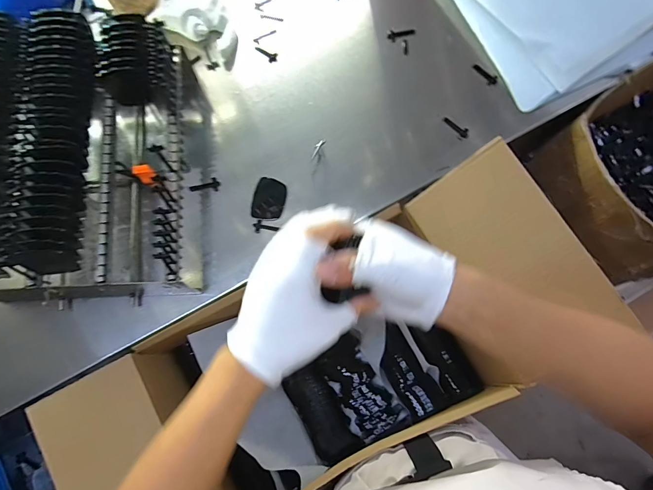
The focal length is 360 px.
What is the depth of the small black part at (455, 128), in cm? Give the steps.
Endpoints: (442, 120), (468, 135)
Actual span ≈ 4.2 cm
Span in the image = sqrt((468 - 442)^2 + (135 - 120)^2) = 30 px
Depth = focal length * actual span / span in the image = 360 * 4.2 / 30 = 50.4 cm
